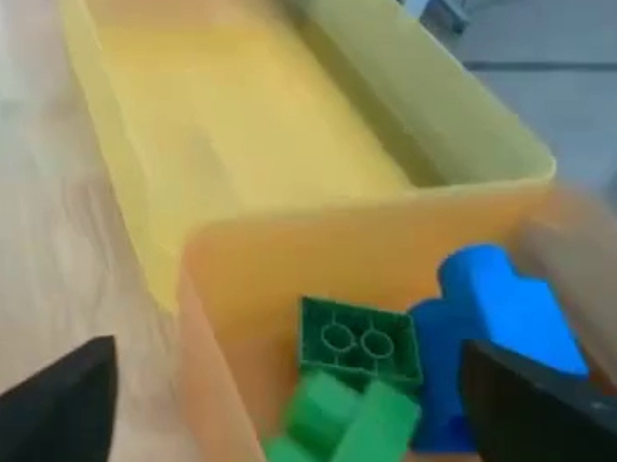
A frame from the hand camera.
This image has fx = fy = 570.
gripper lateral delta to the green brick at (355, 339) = 1.4 inches to the right
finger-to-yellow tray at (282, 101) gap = 10.8 inches
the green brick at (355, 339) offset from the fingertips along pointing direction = 4.3 inches
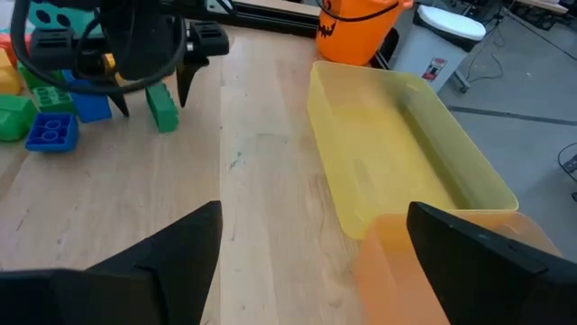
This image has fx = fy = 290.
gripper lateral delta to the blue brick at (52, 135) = 9.6 inches to the left
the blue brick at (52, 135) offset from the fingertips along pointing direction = 7.0 inches
